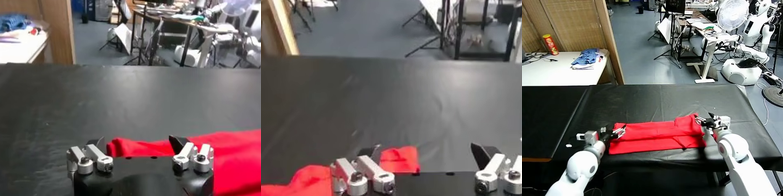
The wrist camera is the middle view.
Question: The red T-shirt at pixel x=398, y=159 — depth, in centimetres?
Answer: 29.2 cm

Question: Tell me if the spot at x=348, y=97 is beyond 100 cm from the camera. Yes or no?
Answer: no

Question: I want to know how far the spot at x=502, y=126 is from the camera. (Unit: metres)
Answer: 0.347 m

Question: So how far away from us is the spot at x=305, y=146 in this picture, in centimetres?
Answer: 34.2 cm

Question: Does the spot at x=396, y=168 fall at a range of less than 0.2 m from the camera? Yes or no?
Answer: no

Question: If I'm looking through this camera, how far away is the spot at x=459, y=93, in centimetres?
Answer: 42.3 cm

